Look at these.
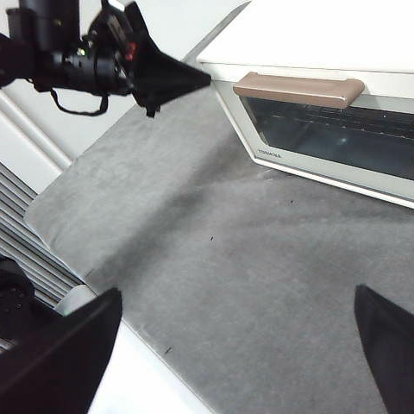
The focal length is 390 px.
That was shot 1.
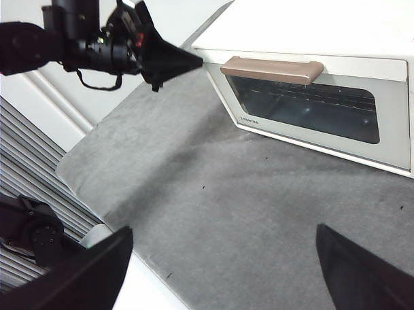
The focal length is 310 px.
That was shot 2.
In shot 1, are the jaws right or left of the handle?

Left.

